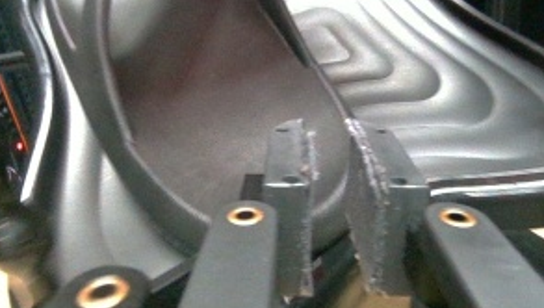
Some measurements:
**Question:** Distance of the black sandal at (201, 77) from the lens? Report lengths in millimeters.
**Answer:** 180

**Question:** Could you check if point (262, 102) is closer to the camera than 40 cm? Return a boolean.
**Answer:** True

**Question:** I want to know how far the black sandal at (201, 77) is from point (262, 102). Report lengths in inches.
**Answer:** 1.3

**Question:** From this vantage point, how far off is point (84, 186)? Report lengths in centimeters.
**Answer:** 16.8

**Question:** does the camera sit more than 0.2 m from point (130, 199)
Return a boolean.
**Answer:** False

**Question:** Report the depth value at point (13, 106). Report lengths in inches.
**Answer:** 66.9

